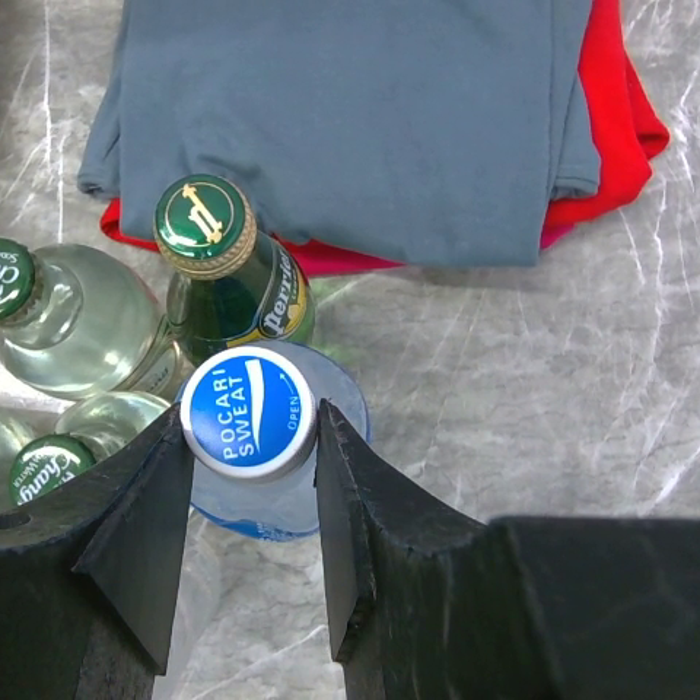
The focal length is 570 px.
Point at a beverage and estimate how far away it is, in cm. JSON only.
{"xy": [79, 327], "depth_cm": 20.7}
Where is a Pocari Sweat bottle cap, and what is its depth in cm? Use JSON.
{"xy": [248, 400], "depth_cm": 12.7}
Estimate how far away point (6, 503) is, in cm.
21.5
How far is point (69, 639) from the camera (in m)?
0.064
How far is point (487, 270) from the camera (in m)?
0.340
